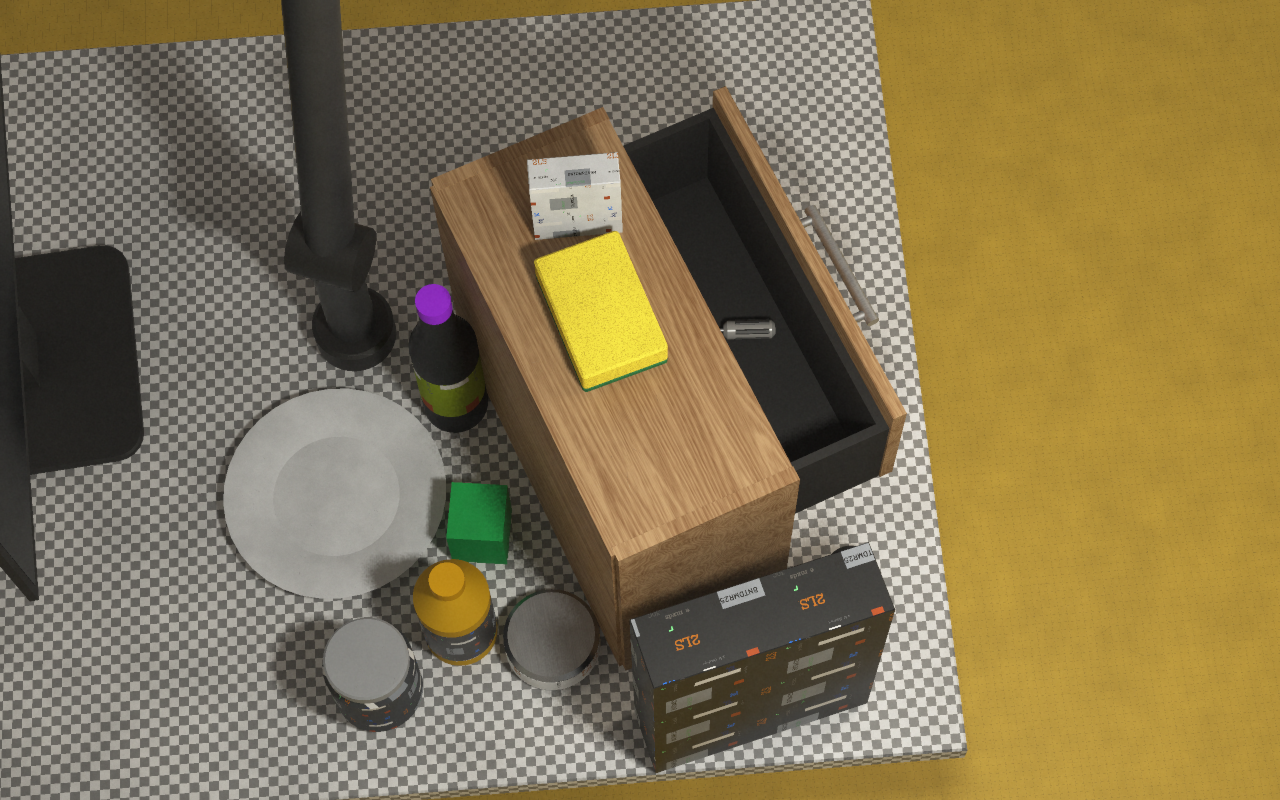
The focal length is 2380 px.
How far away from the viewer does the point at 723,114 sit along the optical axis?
199.5 cm

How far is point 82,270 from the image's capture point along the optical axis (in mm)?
2259

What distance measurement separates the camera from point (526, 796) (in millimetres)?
2707

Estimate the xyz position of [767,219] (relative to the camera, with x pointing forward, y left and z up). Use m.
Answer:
(1.978, -0.106, 0.150)

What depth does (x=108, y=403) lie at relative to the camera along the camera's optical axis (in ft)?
7.24

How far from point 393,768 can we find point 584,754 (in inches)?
6.60

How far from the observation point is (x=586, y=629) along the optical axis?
2096mm

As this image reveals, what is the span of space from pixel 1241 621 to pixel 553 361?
3.956 ft

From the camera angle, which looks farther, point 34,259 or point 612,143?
point 34,259

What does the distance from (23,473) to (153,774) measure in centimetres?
28.8

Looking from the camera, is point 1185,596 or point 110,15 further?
point 110,15

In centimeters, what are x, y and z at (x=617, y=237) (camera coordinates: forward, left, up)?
(189.6, 1.8, 12.9)

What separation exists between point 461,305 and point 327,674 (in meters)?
0.34

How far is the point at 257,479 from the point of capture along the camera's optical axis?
7.146ft

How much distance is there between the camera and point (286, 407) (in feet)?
7.22

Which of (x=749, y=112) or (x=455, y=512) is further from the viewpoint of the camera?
(x=749, y=112)

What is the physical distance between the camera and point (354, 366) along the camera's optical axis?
87.12 inches
